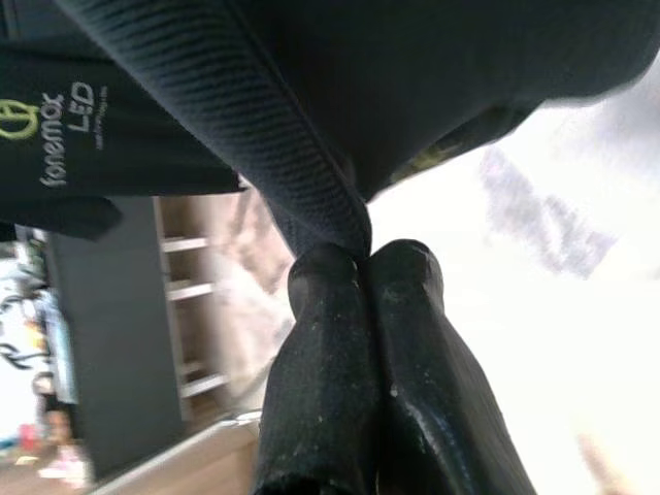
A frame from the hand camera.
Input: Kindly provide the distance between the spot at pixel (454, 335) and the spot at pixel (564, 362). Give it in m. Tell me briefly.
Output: Roughly 0.687 m in a straight line.
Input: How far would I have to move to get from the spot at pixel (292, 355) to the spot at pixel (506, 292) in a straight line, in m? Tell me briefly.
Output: 0.700 m or so.
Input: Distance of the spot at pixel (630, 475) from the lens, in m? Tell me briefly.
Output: Depth: 0.592 m.
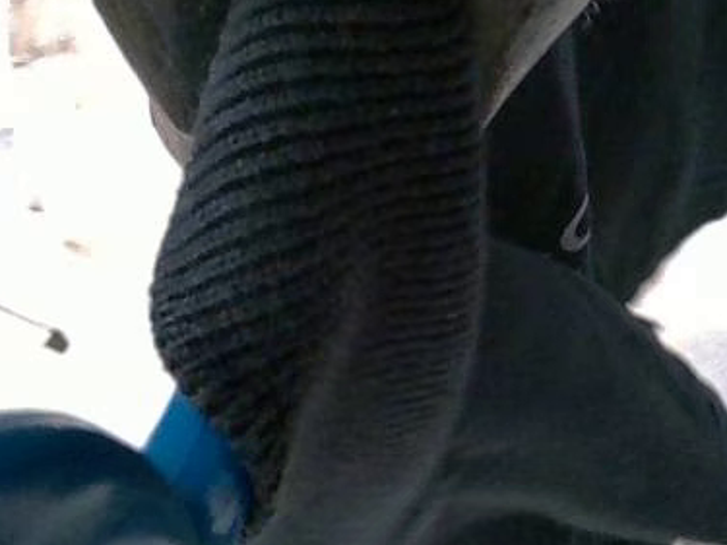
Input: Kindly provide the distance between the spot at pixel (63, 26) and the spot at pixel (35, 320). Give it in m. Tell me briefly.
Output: Roughly 0.457 m in a straight line.
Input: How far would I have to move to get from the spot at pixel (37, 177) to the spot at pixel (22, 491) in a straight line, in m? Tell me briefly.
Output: 1.194 m or so.
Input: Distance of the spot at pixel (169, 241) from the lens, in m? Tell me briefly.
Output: Depth: 0.068 m.
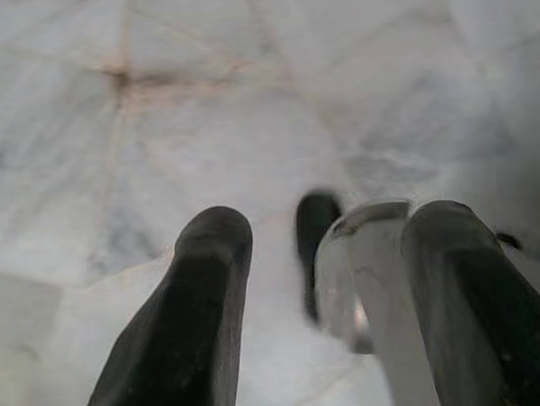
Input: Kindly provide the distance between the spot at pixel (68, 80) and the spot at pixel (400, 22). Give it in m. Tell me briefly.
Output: Roughly 0.468 m in a straight line.
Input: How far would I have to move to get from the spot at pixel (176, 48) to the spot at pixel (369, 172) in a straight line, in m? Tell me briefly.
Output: 0.316 m or so.
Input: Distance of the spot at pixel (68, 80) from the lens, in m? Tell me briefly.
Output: Depth: 0.602 m.
